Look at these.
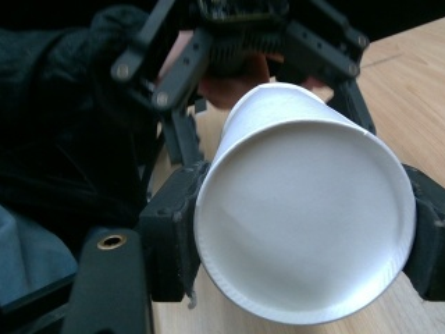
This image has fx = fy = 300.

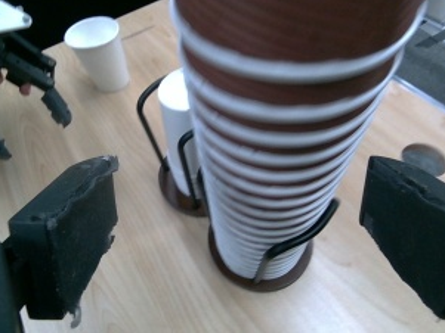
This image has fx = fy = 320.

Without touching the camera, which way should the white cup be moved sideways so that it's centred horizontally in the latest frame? Right
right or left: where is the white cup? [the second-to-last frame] Right
